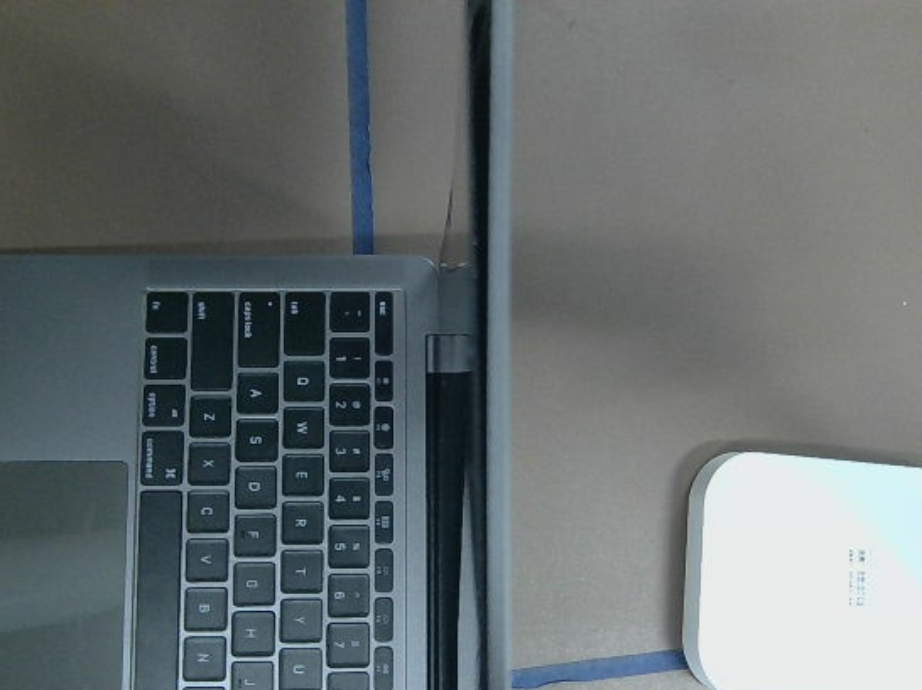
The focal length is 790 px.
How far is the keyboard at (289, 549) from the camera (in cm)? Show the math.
Real span ≈ 11.1 cm
Edges: (137, 549), (402, 550)
Span in the image = √((402 - 137)² + (550 - 549)²) = 265 px
Distance from the camera = focal length × real span / span in the image = 790 × 11.1 / 265 = 33.1 cm
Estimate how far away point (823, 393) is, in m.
0.415
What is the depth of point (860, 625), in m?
0.393
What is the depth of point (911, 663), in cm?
39.8
